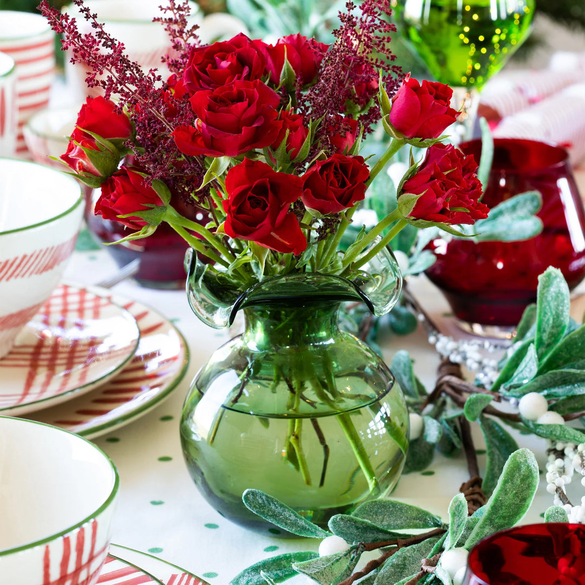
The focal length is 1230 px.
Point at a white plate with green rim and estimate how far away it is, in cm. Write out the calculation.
Pixel: (131, 381)
Endpoints: (77, 433), (173, 325)
Size in pixels = √((173 − 77)² + (433 − 325)²) = 144 px
Actual size ≈ 10.1 cm
Depth = focal length × actual size / size in pixels = 1230 × 10.1 / 144 = 86.3 cm
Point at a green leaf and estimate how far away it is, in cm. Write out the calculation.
Pixel: (508, 496)
Endpoints: (468, 548), (533, 454)
Size in pixels = √((533 − 468)² + (548 − 454)²) = 114 px
Actual size ≈ 5.8 cm
Depth = focal length × actual size / size in pixels = 1230 × 5.8 / 114 = 62.6 cm
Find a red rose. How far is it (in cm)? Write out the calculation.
Pixel: (231, 121)
Endpoints: (175, 141), (279, 102)
Size in pixels = √((279 − 175)² + (141 − 102)²) = 111 px
Actual size ≈ 5.7 cm
Depth = focal length × actual size / size in pixels = 1230 × 5.7 / 111 = 63.2 cm
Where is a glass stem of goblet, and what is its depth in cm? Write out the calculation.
Pixel: (467, 114)
Endpoints: (460, 143), (467, 87)
Size in pixels = √((467 − 460)² + (143 − 87)²) = 56 px
Actual size ≈ 5.2 cm
Depth = focal length × actual size / size in pixels = 1230 × 5.2 / 56 = 114.2 cm
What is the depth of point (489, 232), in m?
0.896
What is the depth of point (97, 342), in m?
0.908
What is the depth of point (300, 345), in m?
0.714
